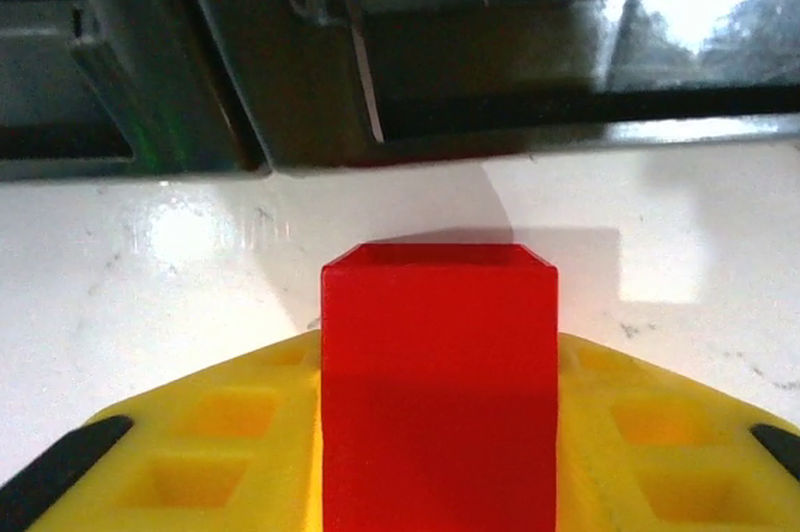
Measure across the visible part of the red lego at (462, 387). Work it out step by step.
Real span ~ 3.1 cm
Edges: (321, 387), (557, 387)
Apparent span = 557 - 321 = 236 px
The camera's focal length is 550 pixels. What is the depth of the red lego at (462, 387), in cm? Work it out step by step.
Distance = focal length * real span / apparent span = 550 * 3.1 / 236 = 7.2 cm
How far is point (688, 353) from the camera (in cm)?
10.4
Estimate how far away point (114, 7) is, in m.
0.054
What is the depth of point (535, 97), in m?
0.068
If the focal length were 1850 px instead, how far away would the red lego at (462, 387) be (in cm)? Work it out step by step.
Distance = focal length * real span / apparent span = 1850 * 3.1 / 236 = 24.3 cm
